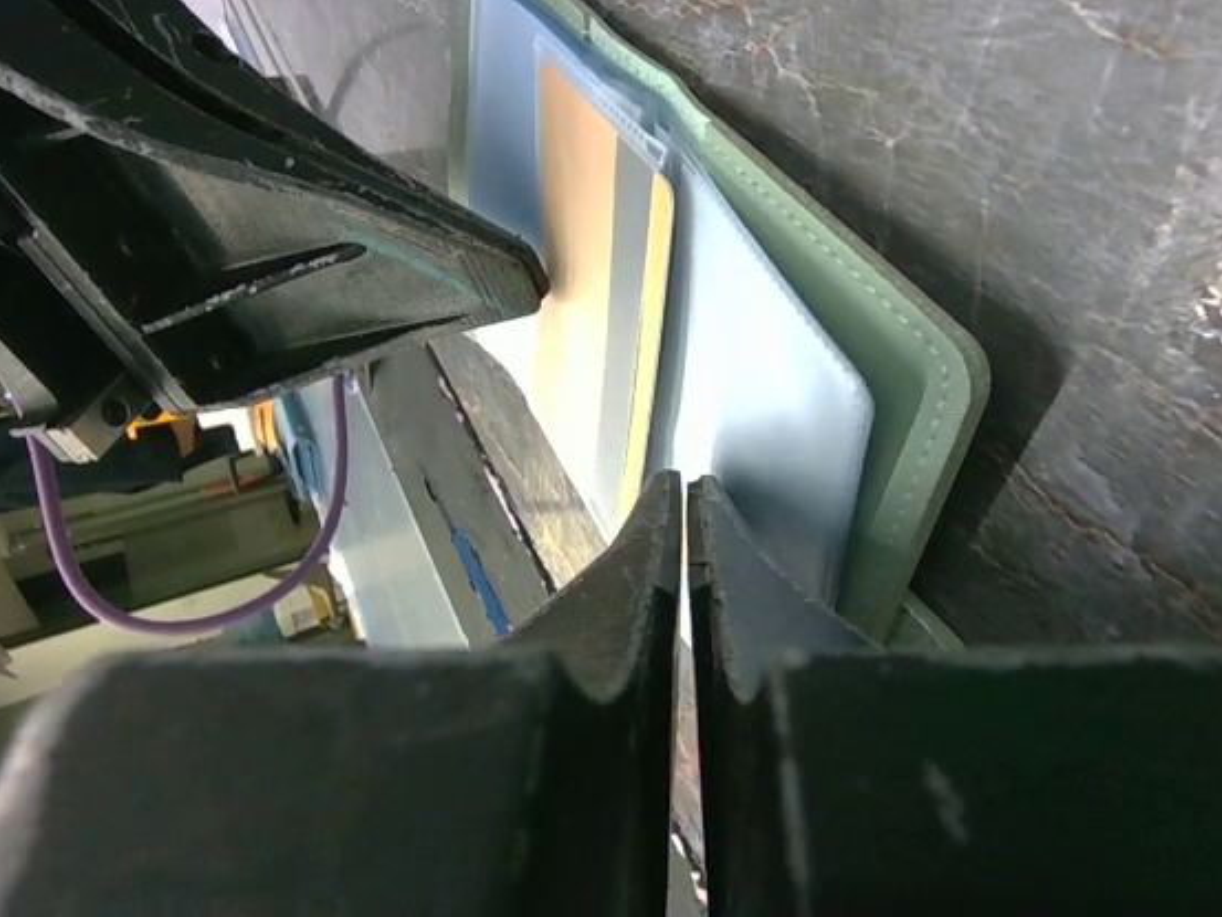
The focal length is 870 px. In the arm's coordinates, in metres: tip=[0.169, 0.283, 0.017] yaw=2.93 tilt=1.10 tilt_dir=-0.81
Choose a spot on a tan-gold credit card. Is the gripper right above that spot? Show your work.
Tan-gold credit card: at (606, 204)
Spot straight below the gripper: (723, 479)
Error right in the picture ≈ -0.026 m
Error up in the picture ≈ 0.046 m
Picture right, in the arm's axes = (cos(yaw), sin(yaw)) = (cos(2.93), sin(2.93)) = (-0.978, 0.210)
Picture up, in the arm's axes = (-sin(yaw), cos(yaw)) = (-0.210, -0.978)
Move = error right * picture right + error up * picture up = -0.026 * (-0.978, 0.210) + 0.046 * (-0.210, -0.978) = (0.016, -0.050) m
Target = tip + move = (0.169, 0.283) + (0.016, -0.050) = (0.185, 0.233) m
Distance to move = sqrt(0.016^2 + (-0.050)^2) = 0.052 m
Lined up (within 0.02 m)? 0.052 >= 0.02, so no
